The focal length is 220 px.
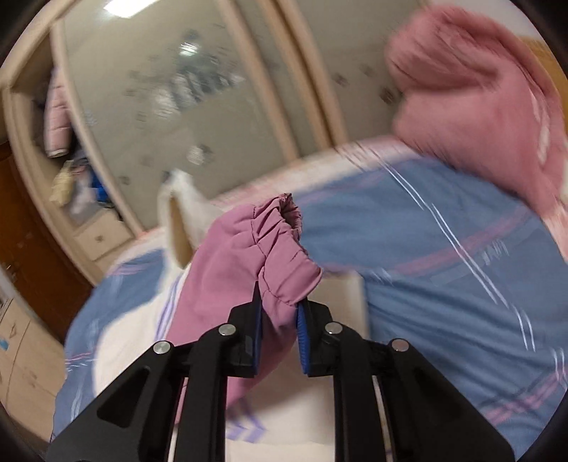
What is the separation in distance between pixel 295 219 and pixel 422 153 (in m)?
0.65

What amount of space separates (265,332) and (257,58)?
865 millimetres

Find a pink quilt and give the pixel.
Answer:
(479,100)

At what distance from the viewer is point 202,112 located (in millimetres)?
702

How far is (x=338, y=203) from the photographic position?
0.51 metres

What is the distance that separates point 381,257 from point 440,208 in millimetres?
191

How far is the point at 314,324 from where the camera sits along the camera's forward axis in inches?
3.00

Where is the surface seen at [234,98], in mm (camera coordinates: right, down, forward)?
(-173, -498, 694)

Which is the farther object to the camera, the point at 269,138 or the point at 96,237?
the point at 96,237

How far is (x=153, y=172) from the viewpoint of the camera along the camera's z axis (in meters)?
0.78

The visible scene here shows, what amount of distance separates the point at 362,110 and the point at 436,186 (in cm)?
54.8

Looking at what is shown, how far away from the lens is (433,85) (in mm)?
402

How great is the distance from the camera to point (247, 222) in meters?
0.12

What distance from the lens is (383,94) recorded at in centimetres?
74.0

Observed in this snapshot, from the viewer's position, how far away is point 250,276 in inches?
4.33

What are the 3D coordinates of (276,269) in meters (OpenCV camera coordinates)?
(-0.002, 0.018, 0.101)

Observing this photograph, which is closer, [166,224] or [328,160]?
[166,224]

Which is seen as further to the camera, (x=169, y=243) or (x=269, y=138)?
(x=269, y=138)
